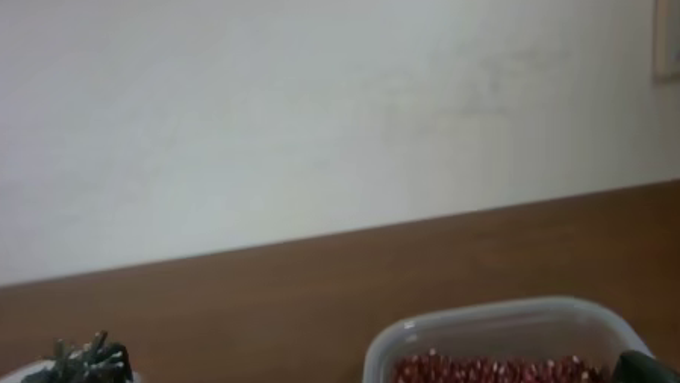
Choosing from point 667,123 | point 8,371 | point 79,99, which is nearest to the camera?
point 8,371

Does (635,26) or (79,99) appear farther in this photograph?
(79,99)

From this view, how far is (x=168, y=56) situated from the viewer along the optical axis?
23.61 inches

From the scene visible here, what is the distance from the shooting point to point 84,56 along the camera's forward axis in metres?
0.61

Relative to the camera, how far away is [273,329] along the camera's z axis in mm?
488

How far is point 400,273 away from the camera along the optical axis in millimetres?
534

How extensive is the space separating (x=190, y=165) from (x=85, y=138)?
13.4cm

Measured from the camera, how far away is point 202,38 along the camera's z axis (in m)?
0.59

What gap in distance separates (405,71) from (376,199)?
0.17 m

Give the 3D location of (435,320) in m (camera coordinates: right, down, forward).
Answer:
(0.065, 0.086, 0.326)

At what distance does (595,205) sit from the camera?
1.910 feet

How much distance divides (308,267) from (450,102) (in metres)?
0.26

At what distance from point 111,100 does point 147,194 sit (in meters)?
0.13

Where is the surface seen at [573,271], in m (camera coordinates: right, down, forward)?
(0.230, 0.079, 0.467)

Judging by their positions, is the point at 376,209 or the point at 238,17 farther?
the point at 376,209

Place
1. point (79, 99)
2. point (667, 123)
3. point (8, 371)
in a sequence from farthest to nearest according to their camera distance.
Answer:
point (79, 99), point (667, 123), point (8, 371)

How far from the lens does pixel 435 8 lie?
55.3 centimetres

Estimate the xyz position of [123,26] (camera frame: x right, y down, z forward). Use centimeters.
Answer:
(-25.2, -19.3, 59.2)

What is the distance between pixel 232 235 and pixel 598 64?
510 millimetres

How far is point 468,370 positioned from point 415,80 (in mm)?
367

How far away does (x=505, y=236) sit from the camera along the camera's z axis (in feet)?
1.83

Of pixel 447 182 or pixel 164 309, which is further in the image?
pixel 447 182

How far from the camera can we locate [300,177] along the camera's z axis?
0.64m
